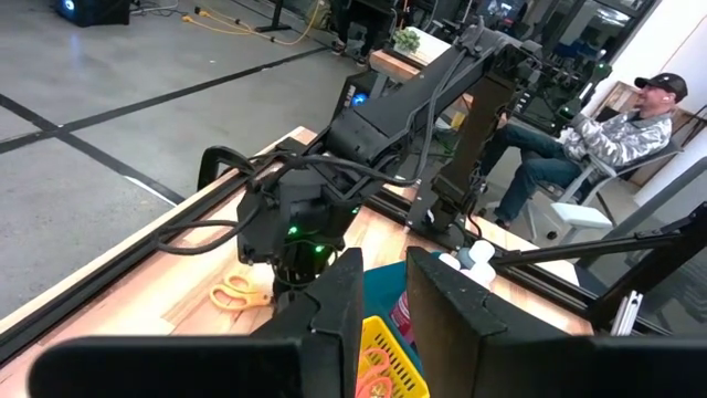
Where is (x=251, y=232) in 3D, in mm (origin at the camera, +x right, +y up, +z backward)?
(-99, -29, -341)

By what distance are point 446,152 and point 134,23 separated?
3.135m

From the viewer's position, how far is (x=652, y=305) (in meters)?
1.329

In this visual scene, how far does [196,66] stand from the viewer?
3076 mm

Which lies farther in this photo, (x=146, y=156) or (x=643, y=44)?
(x=643, y=44)

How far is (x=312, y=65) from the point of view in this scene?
4.111 m

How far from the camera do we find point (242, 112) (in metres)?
2.729

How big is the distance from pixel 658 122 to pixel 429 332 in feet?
8.034

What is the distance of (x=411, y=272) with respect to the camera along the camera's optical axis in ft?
0.315

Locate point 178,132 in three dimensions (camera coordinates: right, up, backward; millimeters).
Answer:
(-1127, 447, -2261)

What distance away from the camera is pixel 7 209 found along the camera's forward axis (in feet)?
4.731

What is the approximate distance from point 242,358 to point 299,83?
12.365 feet

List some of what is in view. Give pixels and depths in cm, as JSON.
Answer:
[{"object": "seated person", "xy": [603, 139], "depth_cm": 183.6}]

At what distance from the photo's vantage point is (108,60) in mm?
2669

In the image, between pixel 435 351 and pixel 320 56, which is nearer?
pixel 435 351

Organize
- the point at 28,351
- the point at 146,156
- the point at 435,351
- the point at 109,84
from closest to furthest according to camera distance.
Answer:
the point at 435,351
the point at 28,351
the point at 146,156
the point at 109,84

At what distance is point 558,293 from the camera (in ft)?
2.386

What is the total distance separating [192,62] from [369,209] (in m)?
3.048
